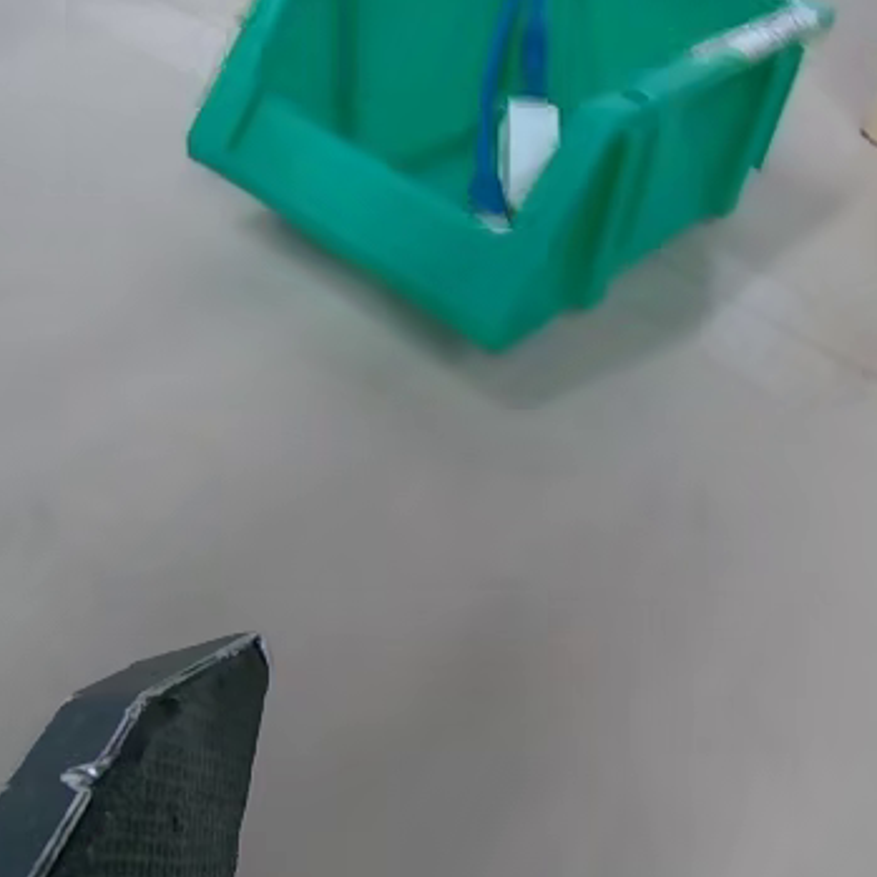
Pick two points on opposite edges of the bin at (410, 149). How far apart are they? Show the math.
True size ≈ 18.8 cm
Endpoints: (189, 149), (767, 149)
Size in pixels = 767 - 189 = 578 px
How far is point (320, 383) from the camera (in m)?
0.282
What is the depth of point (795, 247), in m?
0.369
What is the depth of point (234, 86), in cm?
28.1
